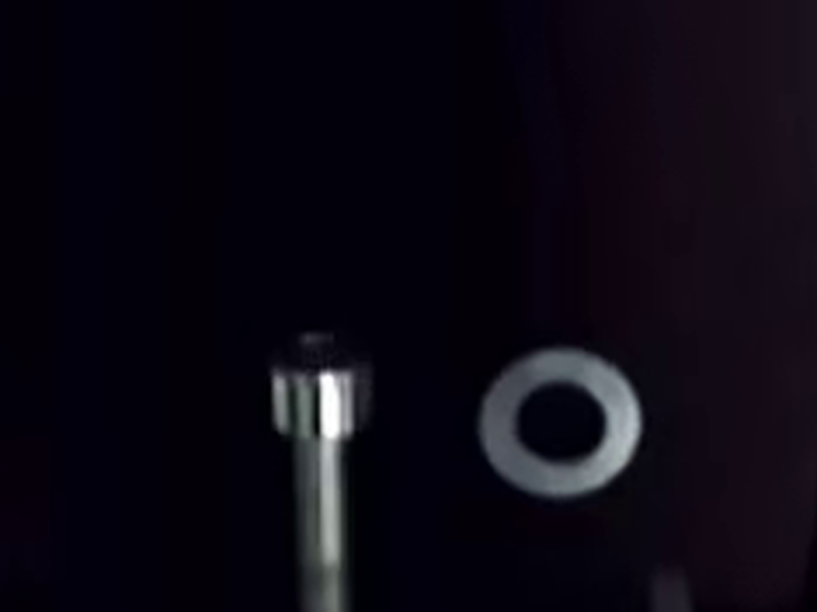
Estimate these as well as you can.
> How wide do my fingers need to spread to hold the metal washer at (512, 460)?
Something like 0.9 inches.
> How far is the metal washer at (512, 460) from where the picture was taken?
Roughly 7.8 inches from the viewpoint.
